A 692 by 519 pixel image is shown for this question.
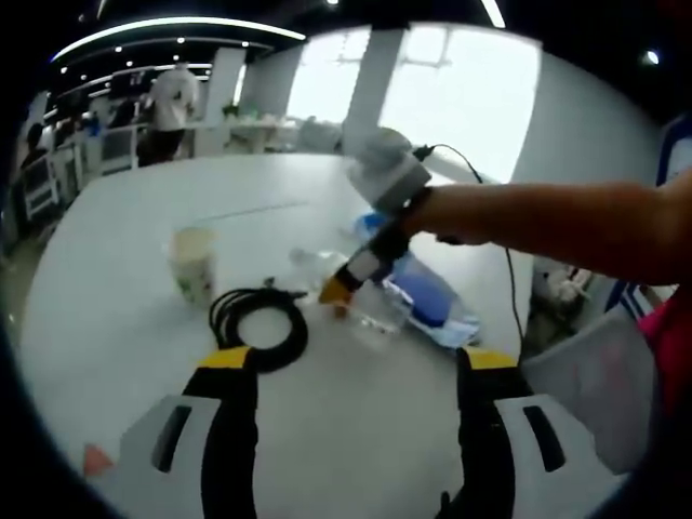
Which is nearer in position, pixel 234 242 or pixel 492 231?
pixel 492 231

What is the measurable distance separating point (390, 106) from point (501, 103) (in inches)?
54.94

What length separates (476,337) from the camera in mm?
294

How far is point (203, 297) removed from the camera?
219 millimetres

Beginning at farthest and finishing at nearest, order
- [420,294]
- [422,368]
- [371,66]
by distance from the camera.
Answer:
[371,66] > [420,294] > [422,368]

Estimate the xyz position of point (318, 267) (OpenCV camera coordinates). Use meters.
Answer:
(-0.048, 0.017, 0.300)

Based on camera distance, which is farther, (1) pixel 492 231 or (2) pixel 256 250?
(2) pixel 256 250

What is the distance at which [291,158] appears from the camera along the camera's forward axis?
100.3cm

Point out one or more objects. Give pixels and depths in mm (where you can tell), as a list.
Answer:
- black coiled cable (260,324)
- bottle (380,314): 275 mm
- table (130,217)
- blue packet (433,301): 326 mm
- paper cup (193,260): 184 mm
- standing person (173,98)

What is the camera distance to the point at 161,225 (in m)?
0.330

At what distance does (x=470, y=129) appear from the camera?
6.273 ft

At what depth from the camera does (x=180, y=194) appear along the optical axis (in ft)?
1.495

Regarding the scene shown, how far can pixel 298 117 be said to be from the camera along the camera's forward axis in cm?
366.3

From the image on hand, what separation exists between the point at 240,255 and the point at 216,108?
18.310 ft

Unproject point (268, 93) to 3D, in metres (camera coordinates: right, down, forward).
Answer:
(-1.958, -3.646, 4.005)

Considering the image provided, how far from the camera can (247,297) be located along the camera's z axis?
0.828ft

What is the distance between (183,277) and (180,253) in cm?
3.3

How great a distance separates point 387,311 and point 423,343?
0.064m
